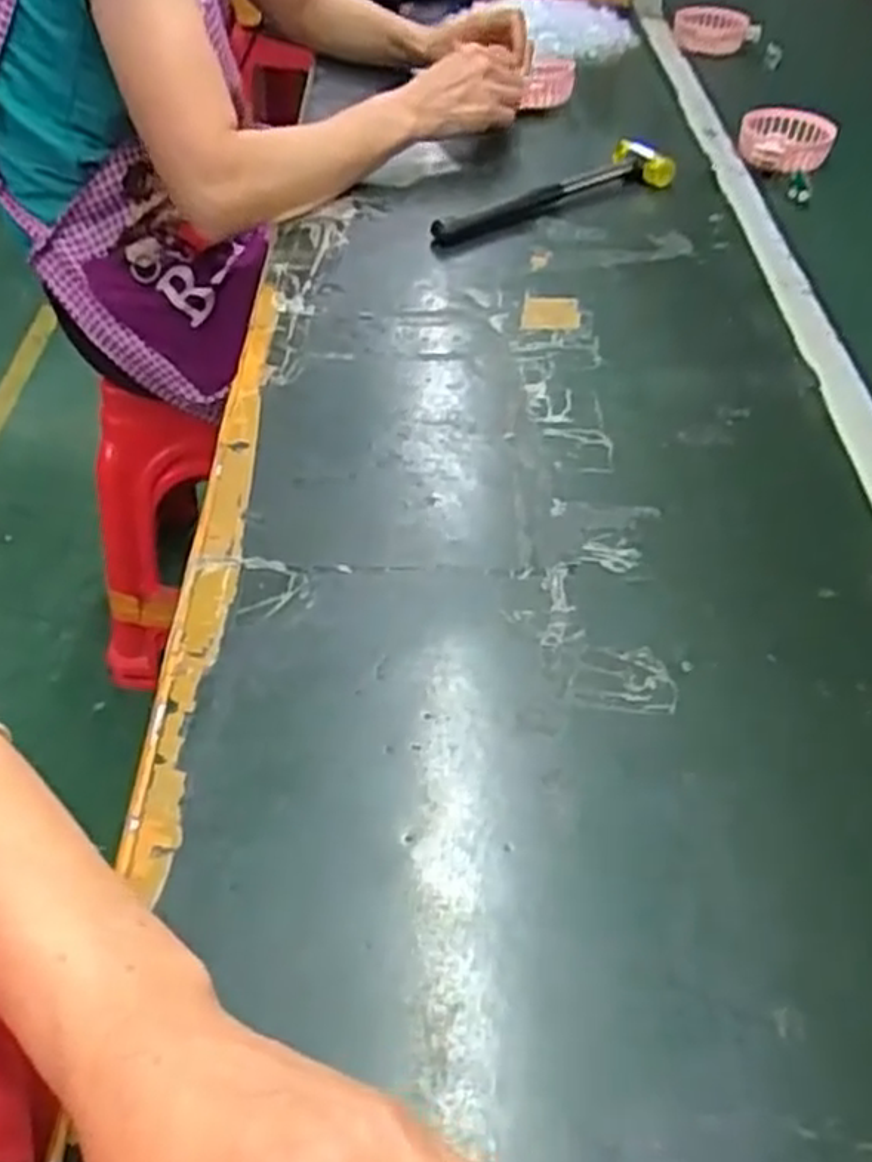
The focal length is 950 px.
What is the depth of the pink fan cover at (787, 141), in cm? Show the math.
Edges: (737, 140), (836, 140)
Physical size across the view: about 10.1 cm
Size in the image = 836 - 737 = 99 px
Distance = focal length * physical size / size in the image = 950 * 10.1 / 99 = 96.9 cm
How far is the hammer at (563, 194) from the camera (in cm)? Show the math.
Edges: (430, 234), (673, 162)
Physical size across the view: about 22.6 cm
Size in the image = sqrt((673 - 430)^2 + (234 - 162)^2) = 253 px
Distance = focal length * physical size / size in the image = 950 * 22.6 / 253 = 84.9 cm
